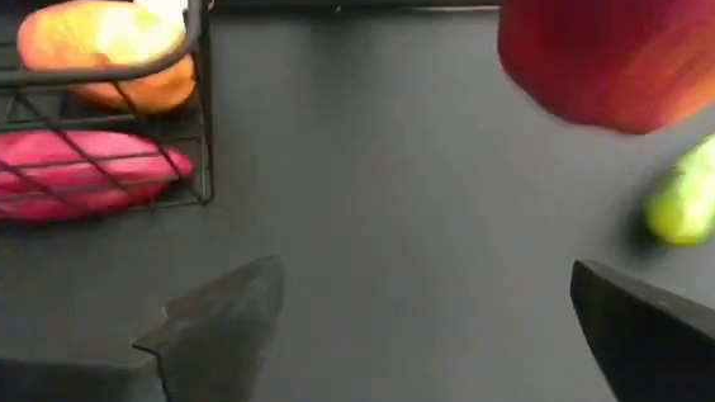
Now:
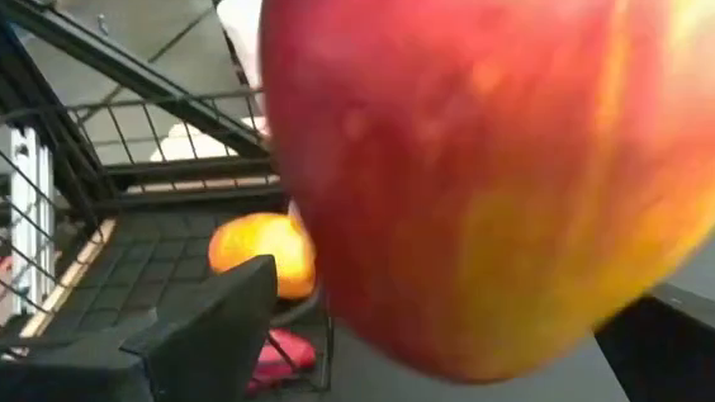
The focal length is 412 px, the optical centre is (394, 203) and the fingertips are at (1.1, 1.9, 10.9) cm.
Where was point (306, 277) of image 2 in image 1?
[170, 79]
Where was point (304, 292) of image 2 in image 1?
[172, 101]
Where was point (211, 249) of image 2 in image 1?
[21, 39]
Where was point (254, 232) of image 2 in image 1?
[86, 21]
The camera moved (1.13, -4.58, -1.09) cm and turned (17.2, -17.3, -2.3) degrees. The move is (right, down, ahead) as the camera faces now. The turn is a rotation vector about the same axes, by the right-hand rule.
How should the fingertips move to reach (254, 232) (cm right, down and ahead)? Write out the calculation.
In image 1: (86, 21)
Lens distortion: small
With the camera's turn undone = (86, 21) rotated by (-17.2, 17.3, 2.3) degrees = (267, 164)
Shift in y = 164 - 232 = -68 px
Pixels from centre = 164 - 203 = -39 px
Depth = (focal length × move down - pixels from centre × move ahead) / shift = (412 × (-4.58) - (-39) × (-1.09)) / (-68) = (-1886.96 - 42.51) / (-68) = -1929.47 / (-68) = 28.4 cm
Right of the camera = (x - centre x) × depth / focal length = (254 - 394) × 28.4 / 412 = -9.7 cm
Down from the camera = (y - centre y) × depth / focal length = (232 - 203) × 28.4 / 412 = 2.0 cm
Offset = (right, down, depth) - fingertips = (-9.7, 2.0, 28.4) - (1.1, 1.9, 10.9) = (-10.8, 0.1, 17.5) cm
Between the fingers? no
